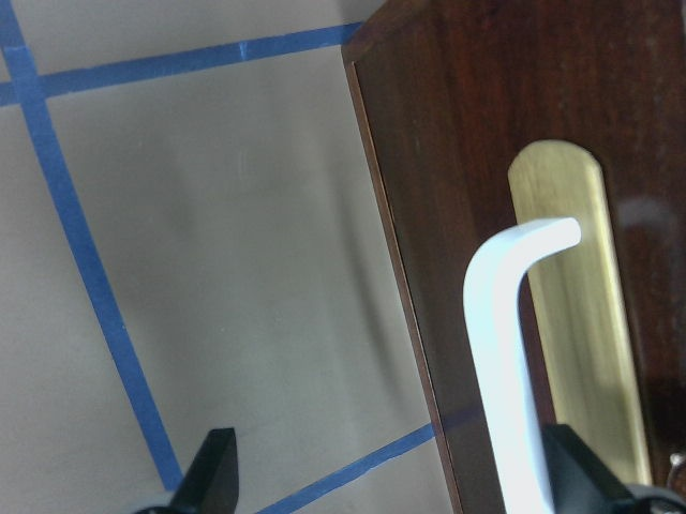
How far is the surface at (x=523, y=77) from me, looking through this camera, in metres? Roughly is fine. The depth is 0.15 m.
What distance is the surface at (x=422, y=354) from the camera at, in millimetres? Approximately 288 mm.
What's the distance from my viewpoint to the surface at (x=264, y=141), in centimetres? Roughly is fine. 26 cm or so.
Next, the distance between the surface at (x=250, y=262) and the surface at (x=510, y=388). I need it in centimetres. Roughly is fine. Around 16 cm.
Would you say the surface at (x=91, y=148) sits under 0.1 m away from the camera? no
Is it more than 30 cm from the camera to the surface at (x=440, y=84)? no
